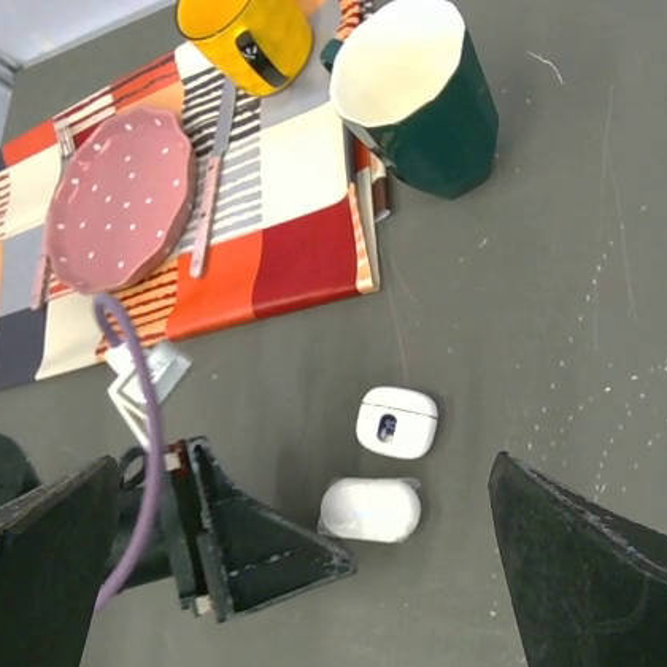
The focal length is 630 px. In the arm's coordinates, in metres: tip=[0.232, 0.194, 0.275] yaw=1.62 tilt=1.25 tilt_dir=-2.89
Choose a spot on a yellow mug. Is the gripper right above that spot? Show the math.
Yellow mug: pixel (242, 32)
Spot straight below the gripper: (538, 541)
Gap right in the picture ≈ -0.158 m
Gap up in the picture ≈ 0.381 m
Picture right, in the arm's axes = (cos(yaw), sin(yaw)) = (cos(1.62), sin(1.62)) = (-0.049, 0.999)
Picture up, in the arm's axes = (-sin(yaw), cos(yaw)) = (-0.999, -0.049)
Move = gap right * picture right + gap up * picture up = -0.158 * (-0.049, 0.999) + 0.381 * (-0.999, -0.049) = (-0.373, -0.177) m
Target = tip + move = (0.232, 0.194) + (-0.373, -0.177) = (-0.141, 0.017) m
Length of the move = sqrt((-0.373)^2 + (-0.177)^2) = 0.413 m
Lined up (within 0.02 m)? 0.413 >= 0.02, so no
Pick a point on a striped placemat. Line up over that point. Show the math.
Striped placemat: pixel (289, 239)
Spot straight below the gripper: (538, 541)
Gap right in the picture ≈ -0.165 m
Gap up in the picture ≈ 0.243 m
Picture right, in the arm's axes = (cos(yaw), sin(yaw)) = (cos(1.62), sin(1.62)) = (-0.049, 0.999)
Picture up, in the arm's axes = (-sin(yaw), cos(yaw)) = (-0.999, -0.049)
Move = gap right * picture right + gap up * picture up = -0.165 * (-0.049, 0.999) + 0.243 * (-0.999, -0.049) = (-0.235, -0.177) m
Target = tip + move = (0.232, 0.194) + (-0.235, -0.177) = (-0.003, 0.017) m
Length of the move = sqrt((-0.235)^2 + (-0.177)^2) = 0.294 m
Lined up before moving (within 0.02 m)? 0.294 >= 0.02, so no
